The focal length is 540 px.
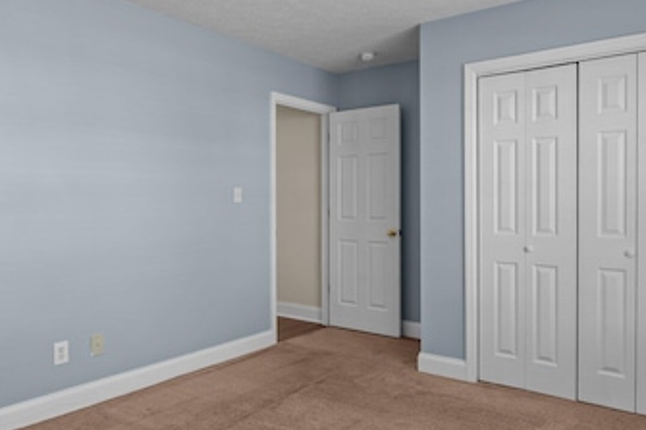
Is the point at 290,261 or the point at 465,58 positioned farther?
the point at 290,261

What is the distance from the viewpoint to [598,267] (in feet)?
10.4

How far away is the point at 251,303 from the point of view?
4422 mm

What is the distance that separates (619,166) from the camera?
308 cm

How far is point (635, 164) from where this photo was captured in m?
3.02

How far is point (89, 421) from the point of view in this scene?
10.1ft

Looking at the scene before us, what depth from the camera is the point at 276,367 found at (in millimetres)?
4010

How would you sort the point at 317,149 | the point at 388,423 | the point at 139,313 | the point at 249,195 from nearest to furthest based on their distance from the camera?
1. the point at 388,423
2. the point at 139,313
3. the point at 249,195
4. the point at 317,149

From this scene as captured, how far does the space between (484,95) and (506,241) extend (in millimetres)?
990

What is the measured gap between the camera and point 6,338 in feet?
9.70

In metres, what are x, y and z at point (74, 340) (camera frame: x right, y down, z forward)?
(-1.47, 0.75, 3.26)

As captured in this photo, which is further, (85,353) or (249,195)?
(249,195)

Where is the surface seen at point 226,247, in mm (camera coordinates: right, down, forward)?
(-735, 256, 4210)

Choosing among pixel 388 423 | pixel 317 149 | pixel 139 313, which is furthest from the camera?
pixel 317 149

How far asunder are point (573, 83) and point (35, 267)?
3308 mm

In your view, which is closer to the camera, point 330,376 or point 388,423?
point 388,423

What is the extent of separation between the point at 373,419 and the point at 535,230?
1548 millimetres

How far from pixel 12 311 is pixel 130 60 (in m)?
1.68

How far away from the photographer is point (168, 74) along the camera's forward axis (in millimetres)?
3782

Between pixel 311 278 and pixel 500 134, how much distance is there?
280 cm

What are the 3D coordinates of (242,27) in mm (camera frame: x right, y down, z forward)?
(-580, -1358, 3978)

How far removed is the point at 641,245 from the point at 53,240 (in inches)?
132

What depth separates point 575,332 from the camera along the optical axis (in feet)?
10.7
